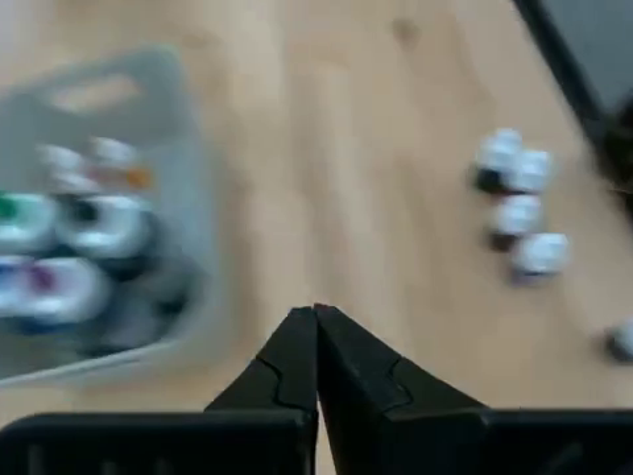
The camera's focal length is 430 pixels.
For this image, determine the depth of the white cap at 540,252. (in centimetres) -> 21.4 centimetres
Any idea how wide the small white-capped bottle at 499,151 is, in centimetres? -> 2.1 centimetres
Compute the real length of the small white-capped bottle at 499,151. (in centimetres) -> 3.9 centimetres
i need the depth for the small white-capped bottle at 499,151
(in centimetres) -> 24.3 centimetres
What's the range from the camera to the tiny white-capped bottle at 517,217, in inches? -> 8.8 inches
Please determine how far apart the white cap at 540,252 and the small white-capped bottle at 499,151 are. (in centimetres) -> 6.5 centimetres
